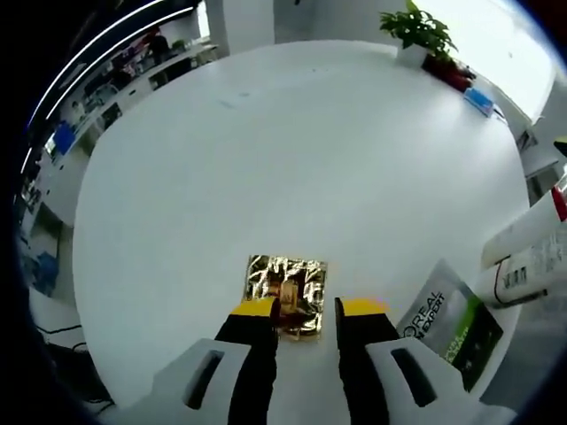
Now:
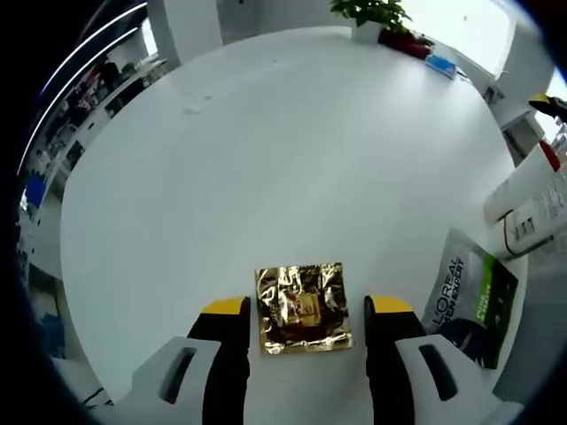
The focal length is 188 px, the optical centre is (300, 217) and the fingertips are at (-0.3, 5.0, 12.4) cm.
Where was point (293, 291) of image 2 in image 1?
[278, 279]
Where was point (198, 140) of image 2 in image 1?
[230, 132]
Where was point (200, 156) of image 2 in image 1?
[228, 146]
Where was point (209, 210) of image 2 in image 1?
[225, 196]
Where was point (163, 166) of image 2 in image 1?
[193, 148]
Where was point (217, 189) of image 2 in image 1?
[236, 180]
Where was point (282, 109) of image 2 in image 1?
[312, 118]
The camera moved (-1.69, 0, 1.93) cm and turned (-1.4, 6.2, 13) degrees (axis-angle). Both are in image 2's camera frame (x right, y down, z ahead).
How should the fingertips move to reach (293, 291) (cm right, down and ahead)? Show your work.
Match in image 1: (278, 279)
Lens distortion: small
With the camera's turn undone = (278, 279) rotated by (1.4, -6.2, -13) degrees = (272, 281)
Shift in x = 272 - 293 = -21 px
Pixels from centre = 272 - 300 = -28 px
Depth = (focal length * move right - pixels from centre * move ahead) / shift = (188 * (-1.69) - (-28) * 1.93) / (-21) = (-317.72 - (-54.04)) / (-21) = -263.68 / (-21) = 12.6 cm
Right of the camera ≈ -0.5 cm
Down from the camera ≈ 5.2 cm
Offset = (right, down, depth) - fingertips = (-0.5, 5.2, 12.6) - (-0.3, 5.0, 12.4) = (-0.2, 0.2, 0.2) cm
Would closing now pinch that exact spot? yes
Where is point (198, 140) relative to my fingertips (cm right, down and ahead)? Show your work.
Match in image 1: (230, 132)
Lens distortion: too large to triangulate
Depth ≈ 19.6 cm
Right of the camera ≈ -12.8 cm
Down from the camera ≈ -9.7 cm
Offset = (right, down, depth) - fingertips = (-12.8, -9.7, 19.6) - (-0.3, 5.0, 12.4) = (-12.5, -14.7, 7.2) cm
Would closing now pinch that exact spot? no
